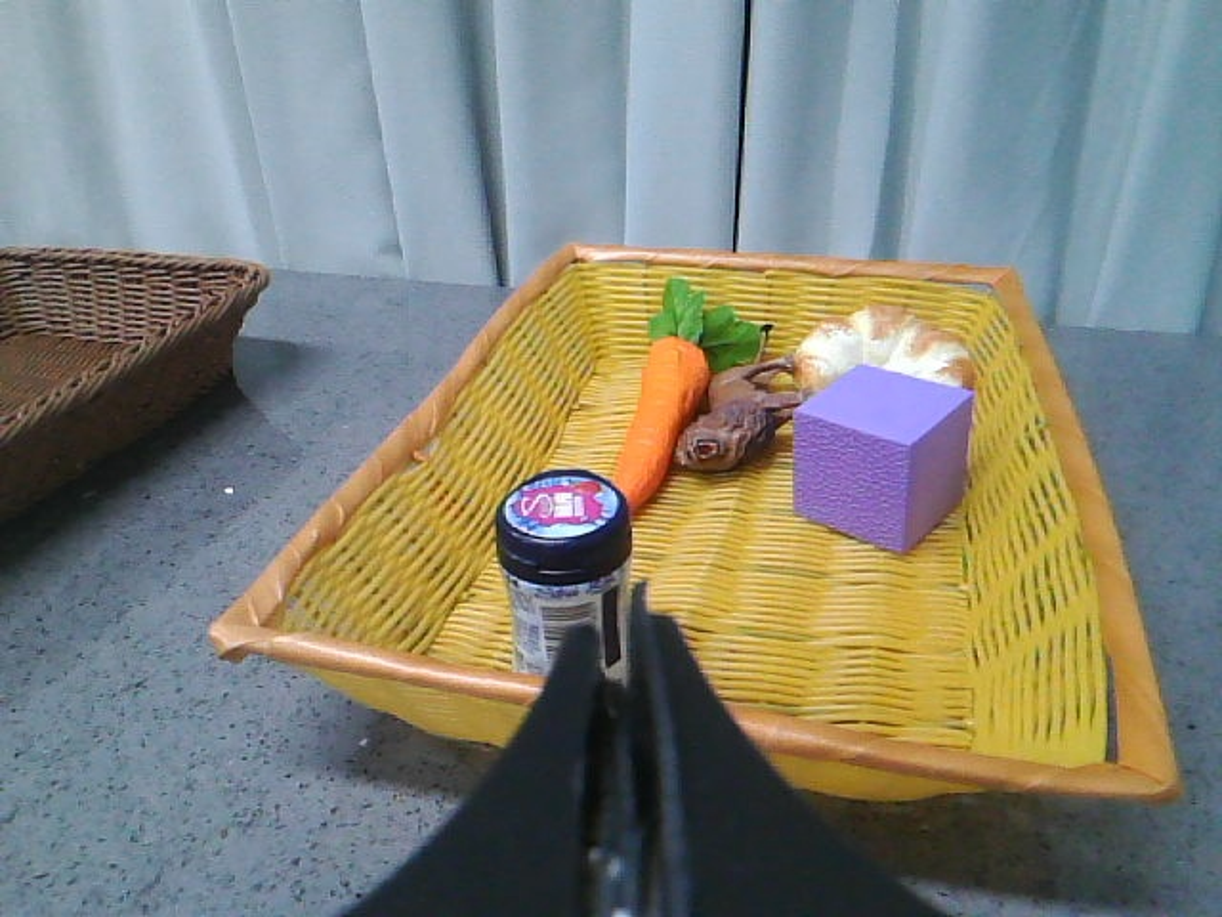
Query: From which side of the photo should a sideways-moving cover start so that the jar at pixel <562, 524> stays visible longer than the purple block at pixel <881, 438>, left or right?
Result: Right
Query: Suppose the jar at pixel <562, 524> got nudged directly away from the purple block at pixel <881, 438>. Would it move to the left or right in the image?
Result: Left
